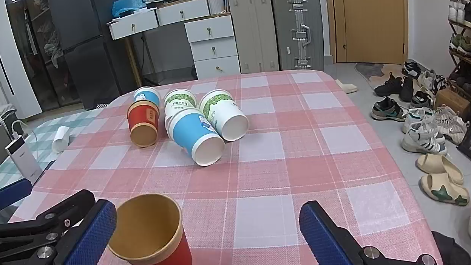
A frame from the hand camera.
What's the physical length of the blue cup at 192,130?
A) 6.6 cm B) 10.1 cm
B
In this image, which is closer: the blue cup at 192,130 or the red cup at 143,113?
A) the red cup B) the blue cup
B
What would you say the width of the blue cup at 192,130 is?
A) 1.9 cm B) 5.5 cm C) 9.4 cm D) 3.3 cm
B
